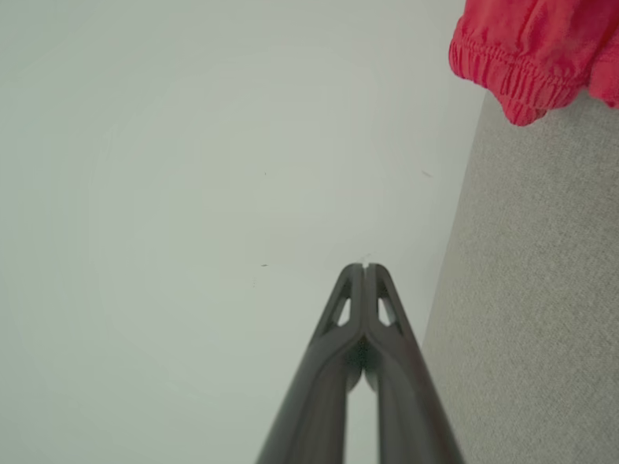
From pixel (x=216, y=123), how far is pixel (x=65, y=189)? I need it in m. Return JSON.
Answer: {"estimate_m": 0.197}
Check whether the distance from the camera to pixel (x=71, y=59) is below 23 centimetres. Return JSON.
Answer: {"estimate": false}
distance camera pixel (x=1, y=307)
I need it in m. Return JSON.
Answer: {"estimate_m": 0.591}
